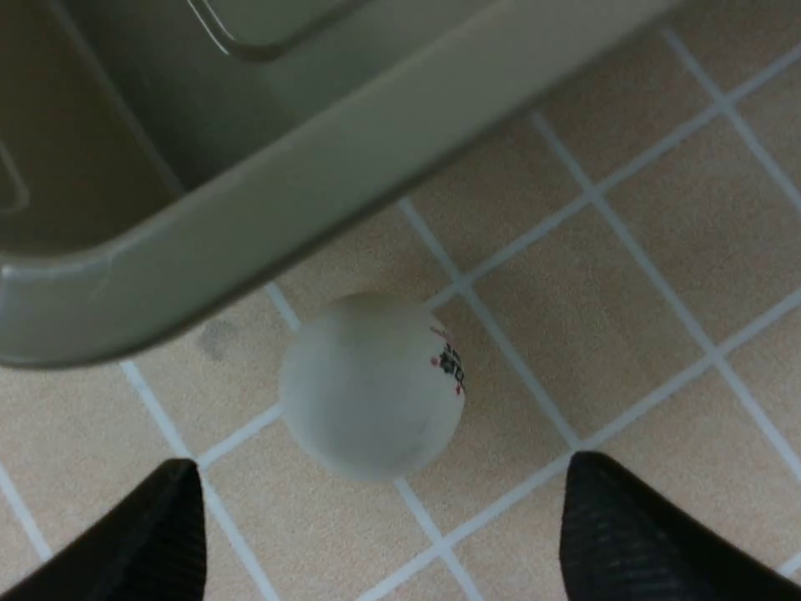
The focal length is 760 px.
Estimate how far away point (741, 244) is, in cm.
18.3
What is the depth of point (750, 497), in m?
0.176
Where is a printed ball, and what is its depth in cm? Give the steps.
Pixel: (373, 386)
Opposite edges: (372, 292), (372, 481)
Size in the image = 481 - 292 = 189 px
Actual size ≈ 3.8 cm
Depth = focal length × actual size / size in the image = 760 × 3.8 / 189 = 15.3 cm
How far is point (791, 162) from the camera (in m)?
0.185
